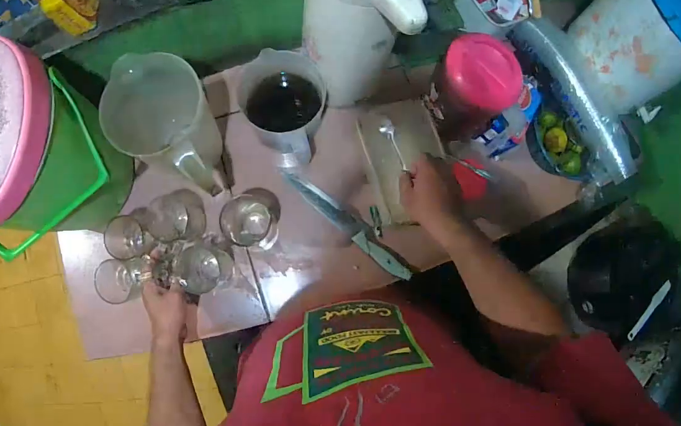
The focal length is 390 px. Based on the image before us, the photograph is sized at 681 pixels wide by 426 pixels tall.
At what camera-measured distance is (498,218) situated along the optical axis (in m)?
0.797

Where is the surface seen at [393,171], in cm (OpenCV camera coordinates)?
(8.6, -6.6, 61.4)

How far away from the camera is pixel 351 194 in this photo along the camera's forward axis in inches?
28.79

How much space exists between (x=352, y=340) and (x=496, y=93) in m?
0.399

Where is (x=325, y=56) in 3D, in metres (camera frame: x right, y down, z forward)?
(-0.019, -0.238, 0.553)

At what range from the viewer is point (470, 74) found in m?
0.515

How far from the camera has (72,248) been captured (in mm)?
627

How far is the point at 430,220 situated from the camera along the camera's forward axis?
53.1cm

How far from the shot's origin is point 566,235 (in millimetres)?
1387

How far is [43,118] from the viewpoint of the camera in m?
0.348

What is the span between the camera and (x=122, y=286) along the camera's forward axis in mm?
599

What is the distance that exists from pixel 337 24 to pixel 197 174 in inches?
10.88

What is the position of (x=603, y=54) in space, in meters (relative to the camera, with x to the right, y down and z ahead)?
(0.537, -0.290, 0.583)

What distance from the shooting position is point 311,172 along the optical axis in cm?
71.3

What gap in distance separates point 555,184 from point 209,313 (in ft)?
2.449
